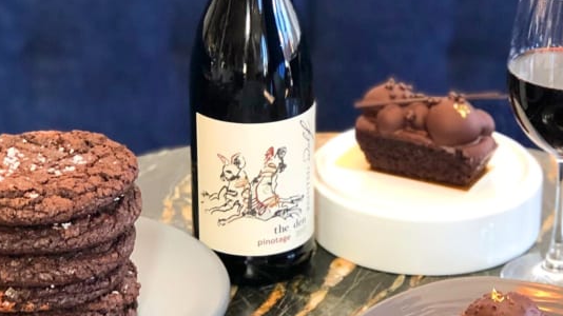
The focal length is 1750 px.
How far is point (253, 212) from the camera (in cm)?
115.4
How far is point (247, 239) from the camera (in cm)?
116.3
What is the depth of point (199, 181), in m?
1.159
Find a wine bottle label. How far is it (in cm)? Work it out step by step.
Position in the image: (255, 184)
Edges: (247, 255), (263, 123)
Span in the image = √((263 - 247)² + (255 - 123)²) = 133 px
True span ≈ 8.7 cm
Distance = focal length × true span / span in the image = 1750 × 8.7 / 133 = 114.5 cm
